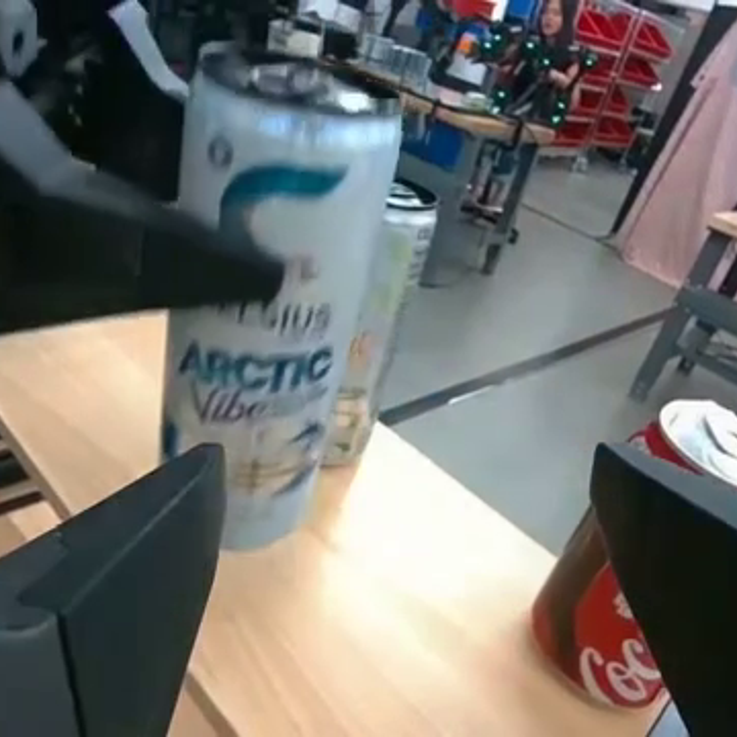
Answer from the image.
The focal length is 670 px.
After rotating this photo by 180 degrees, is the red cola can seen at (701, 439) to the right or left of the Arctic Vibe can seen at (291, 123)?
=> left
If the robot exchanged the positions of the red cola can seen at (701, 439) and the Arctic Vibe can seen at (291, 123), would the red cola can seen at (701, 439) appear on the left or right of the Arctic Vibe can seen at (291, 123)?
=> left
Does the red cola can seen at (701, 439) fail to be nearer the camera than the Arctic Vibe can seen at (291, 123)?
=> yes
